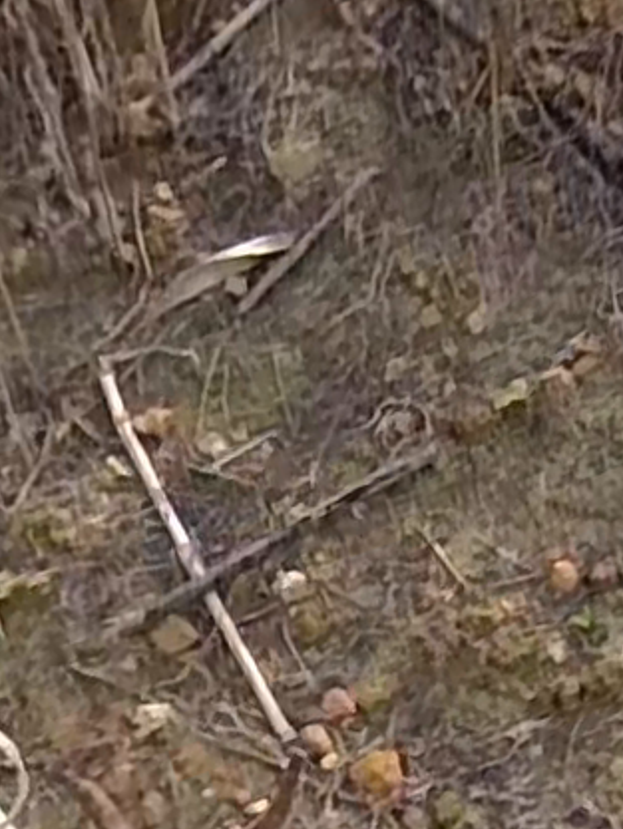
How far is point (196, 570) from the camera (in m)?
0.89
